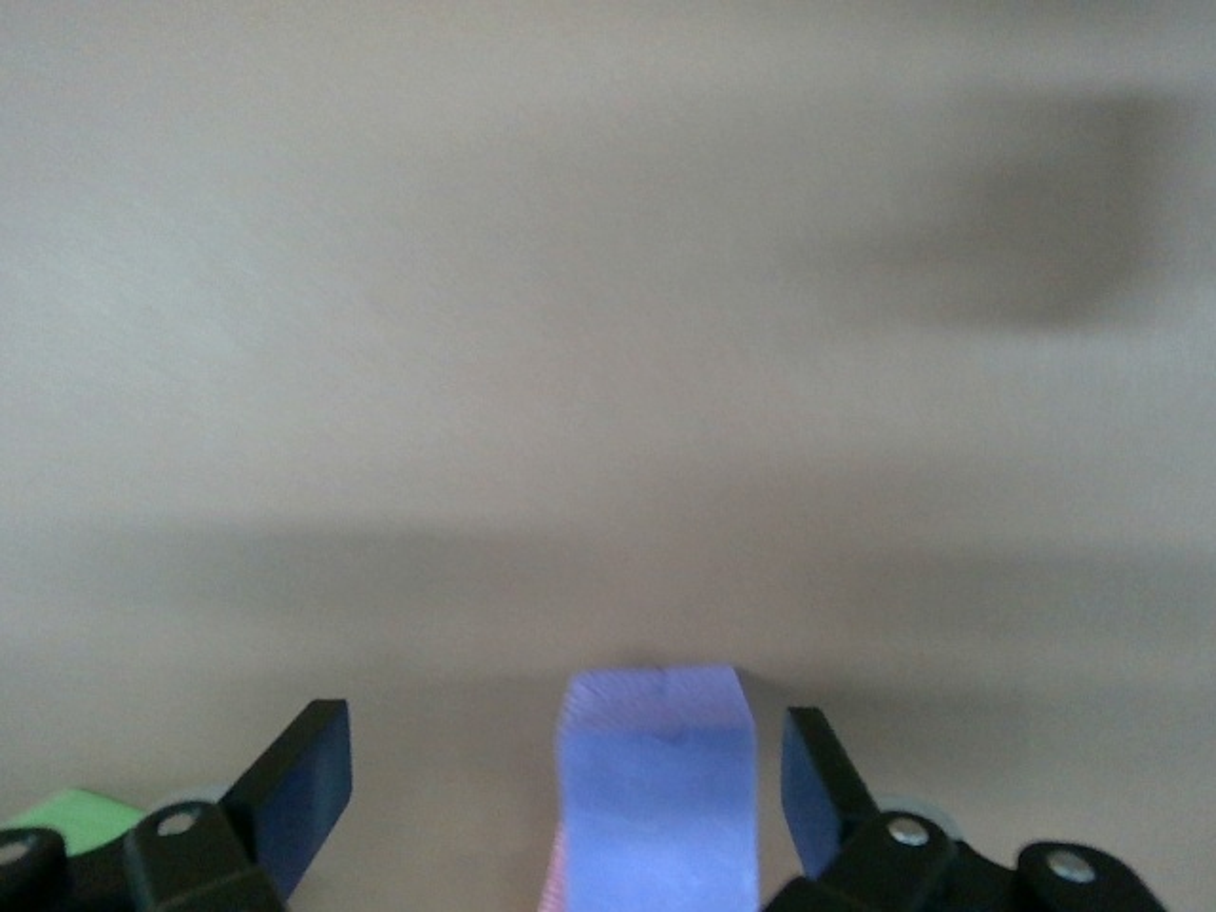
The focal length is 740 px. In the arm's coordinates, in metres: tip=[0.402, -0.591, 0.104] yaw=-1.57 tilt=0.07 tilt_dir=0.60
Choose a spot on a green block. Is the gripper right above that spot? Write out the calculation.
Green block: at (86, 817)
Spot straight below the gripper: (598, 623)
Error right in the picture ≈ -0.196 m
Error up in the picture ≈ -0.071 m
Picture right, in the arm's axes = (cos(yaw), sin(yaw)) = (cos(-1.57), sin(-1.57)) = (0.001, -1.000)
Picture up, in the arm's axes = (-sin(yaw), cos(yaw)) = (1.000, 0.001)
Move = error right * picture right + error up * picture up = -0.196 * (0.001, -1.000) + (-0.071) * (1.000, 0.001) = (-0.071, 0.196) m
Goal = tip + move = (0.402, -0.591) + (-0.071, 0.196) = (0.331, -0.395) m
Length of the move = sqrt((-0.071)^2 + 0.196^2) = 0.208 m
Lined up (within 0.02 m)? 0.208 >= 0.02, so no
